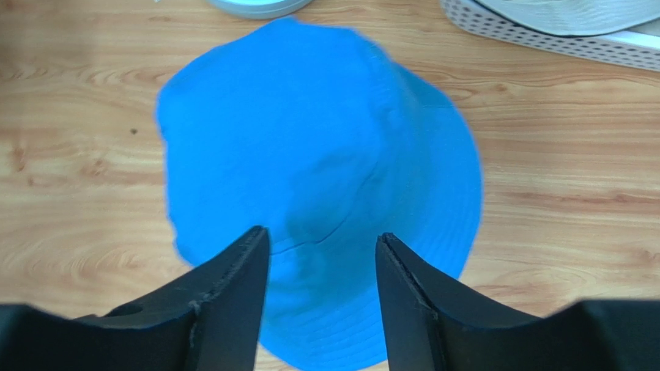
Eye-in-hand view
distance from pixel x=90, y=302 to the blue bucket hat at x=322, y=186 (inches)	14
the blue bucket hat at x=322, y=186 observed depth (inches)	7
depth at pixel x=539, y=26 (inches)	12
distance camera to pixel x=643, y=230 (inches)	15
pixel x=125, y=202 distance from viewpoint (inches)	16
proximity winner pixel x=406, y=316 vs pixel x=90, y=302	pixel x=406, y=316
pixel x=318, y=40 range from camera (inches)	7
